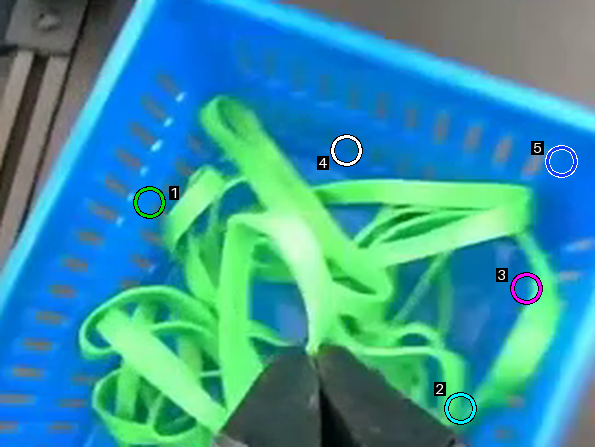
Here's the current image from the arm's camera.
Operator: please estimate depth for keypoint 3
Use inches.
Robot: Roughly 6.5 inches.
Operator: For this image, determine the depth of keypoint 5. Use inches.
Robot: Roughly 6.0 inches.
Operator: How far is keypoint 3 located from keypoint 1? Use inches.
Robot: Roughly 3.7 inches.
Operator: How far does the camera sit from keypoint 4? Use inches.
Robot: Roughly 7.5 inches.
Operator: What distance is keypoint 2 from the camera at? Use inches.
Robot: Roughly 6.4 inches.
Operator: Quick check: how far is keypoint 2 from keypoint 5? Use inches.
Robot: Roughly 2.3 inches.
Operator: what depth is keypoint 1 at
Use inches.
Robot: Roughly 7.2 inches.
